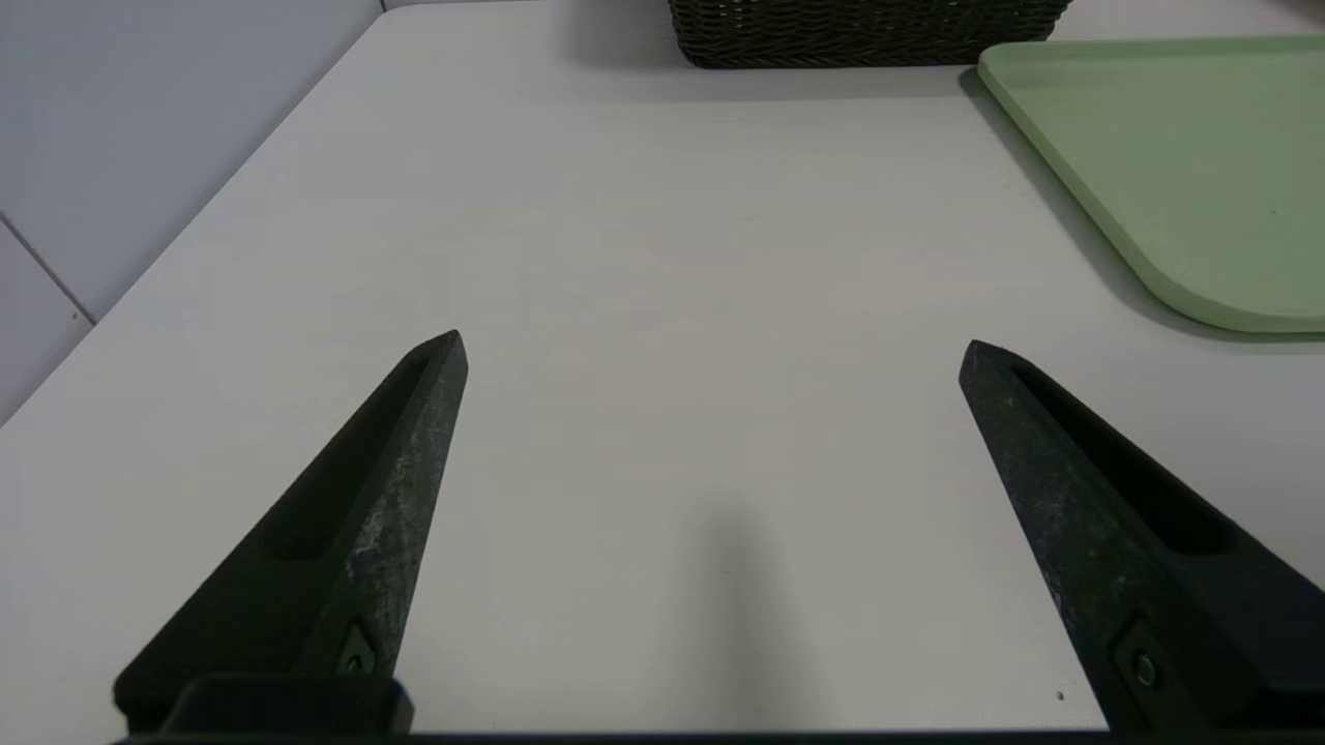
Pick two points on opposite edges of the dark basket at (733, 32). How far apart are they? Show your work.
Real size ≈ 23.1 cm
Edge pixels: (676, 33), (1049, 33)
Apparent size = 1049 - 676 = 373 px
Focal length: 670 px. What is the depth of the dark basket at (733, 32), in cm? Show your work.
Distance from the camera = focal length * real size / apparent size = 670 * 23.1 / 373 = 41.5 cm
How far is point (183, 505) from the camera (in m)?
0.22
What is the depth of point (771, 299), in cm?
27.5
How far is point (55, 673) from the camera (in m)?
0.18
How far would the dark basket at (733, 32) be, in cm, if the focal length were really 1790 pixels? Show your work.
Distance from the camera = focal length * real size / apparent size = 1790 * 23.1 / 373 = 110.9 cm
